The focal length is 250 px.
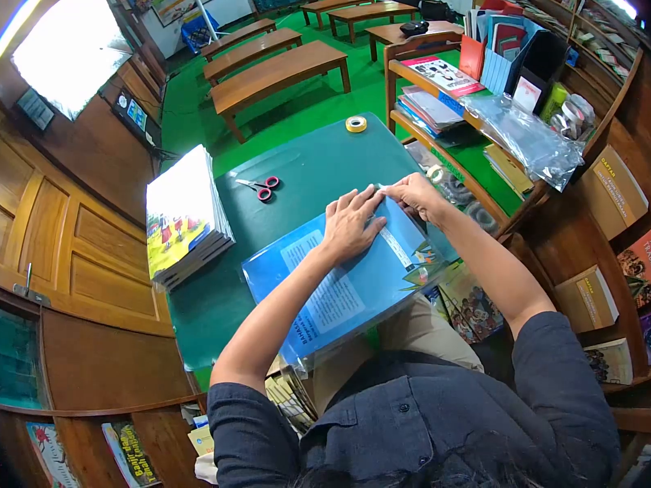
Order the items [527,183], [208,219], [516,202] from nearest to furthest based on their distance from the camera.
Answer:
[208,219]
[527,183]
[516,202]

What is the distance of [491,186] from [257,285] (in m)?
0.908

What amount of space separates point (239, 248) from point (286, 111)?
1.567m

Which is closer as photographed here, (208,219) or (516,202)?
(208,219)

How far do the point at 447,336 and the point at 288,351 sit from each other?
358 mm

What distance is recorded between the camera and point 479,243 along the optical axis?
30.2 centimetres

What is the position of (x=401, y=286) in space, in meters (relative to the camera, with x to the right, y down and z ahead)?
(0.116, 0.065, 0.365)

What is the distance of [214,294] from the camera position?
0.442 m

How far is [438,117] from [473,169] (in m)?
0.241

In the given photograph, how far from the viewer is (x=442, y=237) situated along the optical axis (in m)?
0.382

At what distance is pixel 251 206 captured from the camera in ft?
1.662

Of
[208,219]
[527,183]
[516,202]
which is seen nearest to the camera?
[208,219]

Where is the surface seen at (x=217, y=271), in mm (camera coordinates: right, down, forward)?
(-213, 54, 460)

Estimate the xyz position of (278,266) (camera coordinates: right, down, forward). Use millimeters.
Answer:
(-82, 39, 433)

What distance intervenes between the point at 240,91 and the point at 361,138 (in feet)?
4.266

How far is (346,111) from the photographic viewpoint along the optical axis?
1.421 metres

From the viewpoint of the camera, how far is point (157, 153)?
4.768 feet

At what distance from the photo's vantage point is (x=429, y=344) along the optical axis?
0.474 meters

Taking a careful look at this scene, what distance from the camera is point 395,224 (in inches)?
15.93

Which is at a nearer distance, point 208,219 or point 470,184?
point 208,219

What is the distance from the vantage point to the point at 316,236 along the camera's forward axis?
17.29 inches

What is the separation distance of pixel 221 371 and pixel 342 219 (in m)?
0.286
